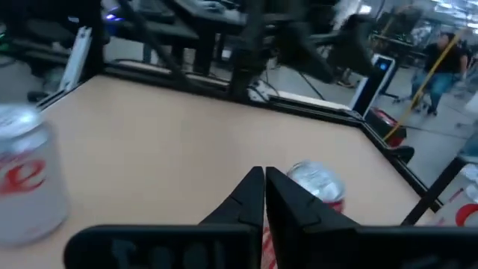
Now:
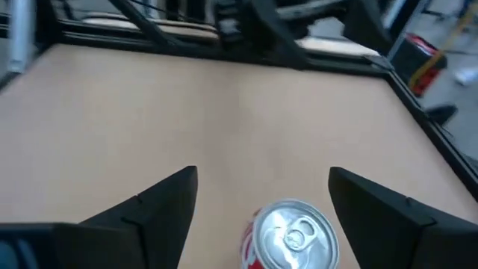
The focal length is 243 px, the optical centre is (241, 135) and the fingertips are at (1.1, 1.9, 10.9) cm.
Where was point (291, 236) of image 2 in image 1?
[314, 179]
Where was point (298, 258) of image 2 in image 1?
[323, 191]
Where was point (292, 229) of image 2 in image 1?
[312, 176]
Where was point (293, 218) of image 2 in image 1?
[312, 172]
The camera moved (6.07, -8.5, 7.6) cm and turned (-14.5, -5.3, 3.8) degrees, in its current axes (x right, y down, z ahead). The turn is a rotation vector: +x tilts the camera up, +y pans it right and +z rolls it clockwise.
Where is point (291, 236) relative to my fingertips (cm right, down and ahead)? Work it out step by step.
Same point in image 1: (314, 179)
Lens distortion: small
Corrected for the turn = (314, 179) rotated by (14.5, 5.3, -3.8) degrees = (339, 112)
Disparity in y = 112 - 236 = -124 px
Pixels from centre = 112 - 135 = -23 px
Depth = (focal length * move down - pixels from centre * move ahead) / disparity = (243 * (-8.5) - (-23) * 7.6) / (-124) = (-2065.5 - (-174.8)) / (-124) = -1890.7 / (-124) = 15.2 cm
Right of the camera = (x - centre x) * depth / focal length = (291 - 241) * 15.2 / 243 = 3.1 cm
Down from the camera = (y - centre y) * depth / focal length = (236 - 135) * 15.2 / 243 = 6.3 cm
From the fingertips = (right, down, depth) - fingertips = (3.1, 6.3, 15.2) - (1.1, 1.9, 10.9) = (2.0, 4.4, 4.3) cm
If I closed now, would that point be between the fingertips? no
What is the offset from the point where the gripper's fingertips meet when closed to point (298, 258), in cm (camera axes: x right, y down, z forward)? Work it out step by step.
Same point in image 1: (323, 191)
Lens distortion: small
Corrected for the turn = (323, 191) rotated by (14.5, 5.3, -3.8) degrees = (348, 123)
Disparity in y = 123 - 258 = -135 px
Pixels from centre = 123 - 135 = -12 px
Depth = (focal length * move down - pixels from centre * move ahead) / disparity = (243 * (-8.5) - (-12) * 7.6) / (-135) = (-2065.5 - (-91.2)) / (-135) = -1974.3 / (-135) = 14.6 cm
Right of the camera = (x - centre x) * depth / focal length = (298 - 241) * 14.6 / 243 = 3.4 cm
Down from the camera = (y - centre y) * depth / focal length = (258 - 135) * 14.6 / 243 = 7.4 cm
From the fingertips = (right, down, depth) - fingertips = (3.4, 7.4, 14.6) - (1.1, 1.9, 10.9) = (2.3, 5.5, 3.7) cm
If I closed now, would that point be between the fingertips? no
